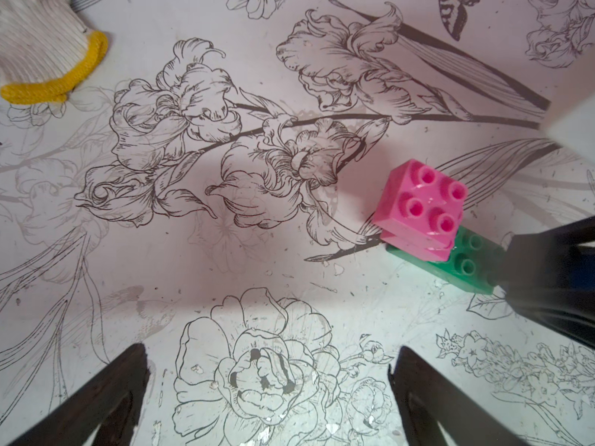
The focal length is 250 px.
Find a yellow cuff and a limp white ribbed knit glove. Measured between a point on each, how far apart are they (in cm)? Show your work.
Yellow cuff: pixel (46, 91), depth ≈ 16.0 cm
Limp white ribbed knit glove: pixel (26, 41), depth ≈ 16.6 cm
Difference in the image plane ≈ 4.0 cm
Depth difference = 16.6 - 16.0 = 0.6 cm
Total distance = √(difference in the image plane² + depth difference²) = √(4.0² + 0.6²) = 4.0 cm
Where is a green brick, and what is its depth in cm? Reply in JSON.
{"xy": [470, 268], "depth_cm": 15.7}
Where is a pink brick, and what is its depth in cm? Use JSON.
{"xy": [428, 254], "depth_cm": 13.9}
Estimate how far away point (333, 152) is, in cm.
18.4
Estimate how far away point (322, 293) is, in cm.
16.9
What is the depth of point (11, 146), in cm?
16.9
